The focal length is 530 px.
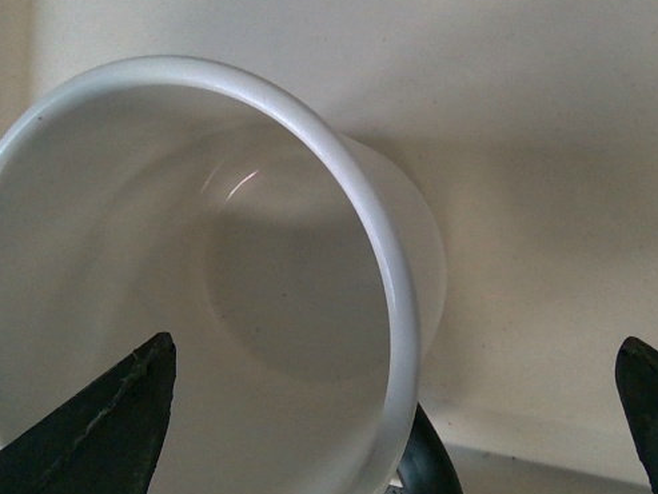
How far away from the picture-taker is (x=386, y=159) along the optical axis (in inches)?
6.61

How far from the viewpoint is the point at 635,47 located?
0.15 m

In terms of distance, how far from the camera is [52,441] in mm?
72

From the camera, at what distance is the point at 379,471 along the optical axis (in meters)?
0.09

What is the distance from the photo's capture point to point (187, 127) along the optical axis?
0.412 feet

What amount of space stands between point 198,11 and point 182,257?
87 millimetres

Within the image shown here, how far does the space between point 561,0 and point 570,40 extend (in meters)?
0.01

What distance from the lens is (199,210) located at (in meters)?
0.18

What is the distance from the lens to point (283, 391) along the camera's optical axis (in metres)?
0.17

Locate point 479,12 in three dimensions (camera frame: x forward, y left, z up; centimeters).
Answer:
(15.8, -4.6, 7.2)

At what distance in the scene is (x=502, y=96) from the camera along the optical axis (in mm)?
157

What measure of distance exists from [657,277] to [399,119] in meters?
0.09

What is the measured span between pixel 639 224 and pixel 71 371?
0.15 m

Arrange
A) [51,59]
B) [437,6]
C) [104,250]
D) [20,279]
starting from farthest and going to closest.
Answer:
[51,59] → [437,6] → [104,250] → [20,279]

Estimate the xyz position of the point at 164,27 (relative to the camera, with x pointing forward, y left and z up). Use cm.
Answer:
(19.0, 5.9, 7.9)

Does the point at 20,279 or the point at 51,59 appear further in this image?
the point at 51,59

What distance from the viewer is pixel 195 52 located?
18.7cm

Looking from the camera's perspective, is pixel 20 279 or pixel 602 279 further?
pixel 602 279

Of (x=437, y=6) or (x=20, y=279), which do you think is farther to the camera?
(x=437, y=6)

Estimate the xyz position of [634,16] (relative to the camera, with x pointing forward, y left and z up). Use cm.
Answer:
(14.5, -8.7, 6.6)

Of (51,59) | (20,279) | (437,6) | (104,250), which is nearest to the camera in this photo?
(20,279)

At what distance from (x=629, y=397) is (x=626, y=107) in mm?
91

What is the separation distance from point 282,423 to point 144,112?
0.310 feet
